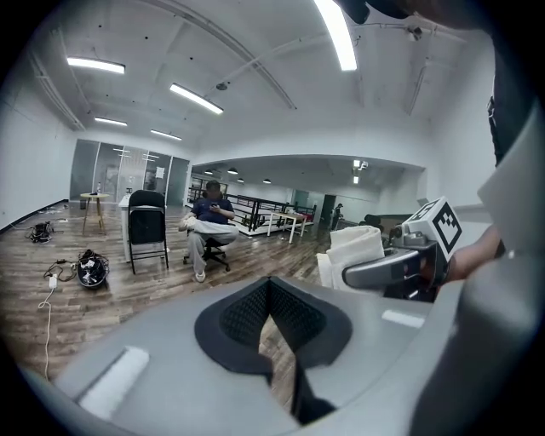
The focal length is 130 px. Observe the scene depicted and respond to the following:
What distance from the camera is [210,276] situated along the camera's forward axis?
1469mm

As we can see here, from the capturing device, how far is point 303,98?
7.323ft

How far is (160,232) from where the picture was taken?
4.436ft

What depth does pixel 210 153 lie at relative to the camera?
15.540ft

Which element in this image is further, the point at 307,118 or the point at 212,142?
the point at 212,142

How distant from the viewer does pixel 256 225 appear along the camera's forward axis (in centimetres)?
376.2

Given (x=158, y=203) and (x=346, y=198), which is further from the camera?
(x=346, y=198)

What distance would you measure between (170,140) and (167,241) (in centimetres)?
498.6

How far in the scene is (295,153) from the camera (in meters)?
2.65

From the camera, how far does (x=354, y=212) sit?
16.652 feet

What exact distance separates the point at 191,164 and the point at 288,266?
243.62 inches

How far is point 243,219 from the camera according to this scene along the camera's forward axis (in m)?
4.09

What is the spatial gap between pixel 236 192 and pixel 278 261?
202.92 inches

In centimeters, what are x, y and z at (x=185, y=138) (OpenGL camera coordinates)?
(-372.5, 351.7, -471.1)

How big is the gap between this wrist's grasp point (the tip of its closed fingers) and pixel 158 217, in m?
1.83

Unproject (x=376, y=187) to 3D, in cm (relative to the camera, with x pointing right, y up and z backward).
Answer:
(472.1, 122.2, -452.0)

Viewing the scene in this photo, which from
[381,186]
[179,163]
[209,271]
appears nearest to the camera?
[209,271]

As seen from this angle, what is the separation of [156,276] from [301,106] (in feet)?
13.80

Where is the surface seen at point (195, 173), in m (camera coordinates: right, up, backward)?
(-3.454, 2.047, -5.527)

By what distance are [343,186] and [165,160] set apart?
8103mm

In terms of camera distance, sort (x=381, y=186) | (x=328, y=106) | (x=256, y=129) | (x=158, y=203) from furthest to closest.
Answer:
1. (x=381, y=186)
2. (x=256, y=129)
3. (x=328, y=106)
4. (x=158, y=203)

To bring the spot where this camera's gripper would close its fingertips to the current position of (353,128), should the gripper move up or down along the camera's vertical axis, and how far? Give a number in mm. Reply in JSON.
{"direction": "up", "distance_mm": 1746}

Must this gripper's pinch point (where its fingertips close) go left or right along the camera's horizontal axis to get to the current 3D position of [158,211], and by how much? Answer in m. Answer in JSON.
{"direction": "left", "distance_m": 1.358}

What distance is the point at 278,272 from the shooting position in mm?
1863

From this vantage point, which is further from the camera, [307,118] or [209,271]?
[307,118]

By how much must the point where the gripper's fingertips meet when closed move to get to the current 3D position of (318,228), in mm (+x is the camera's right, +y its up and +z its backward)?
(2304, -522, -5443)

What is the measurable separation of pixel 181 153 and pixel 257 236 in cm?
517.6
